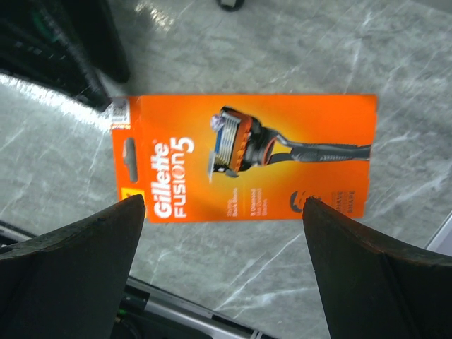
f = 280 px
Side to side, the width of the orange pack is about 9.7 centimeters.
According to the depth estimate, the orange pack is 21.2 centimeters from the camera.
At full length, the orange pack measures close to 19.8 centimeters.
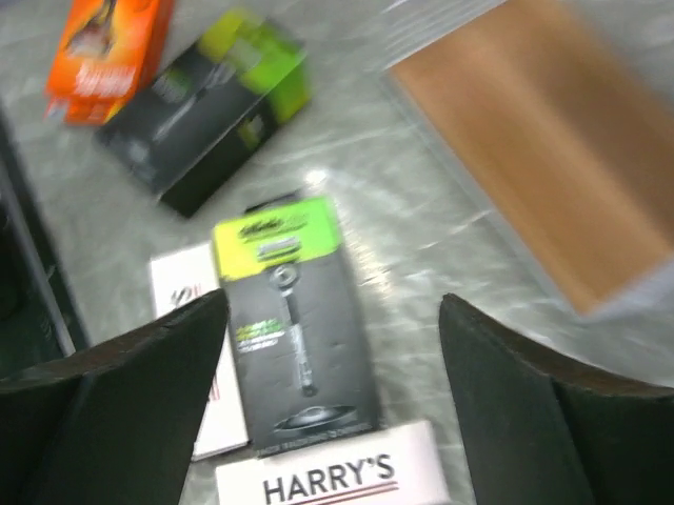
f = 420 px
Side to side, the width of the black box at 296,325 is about 10.0 centimeters.
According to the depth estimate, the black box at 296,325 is 31.1 centimeters from the camera.
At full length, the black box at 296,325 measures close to 18.1 centimeters.
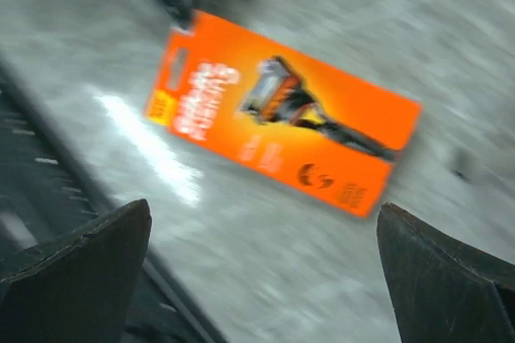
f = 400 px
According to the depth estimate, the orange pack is 30.6 centimeters from the camera.
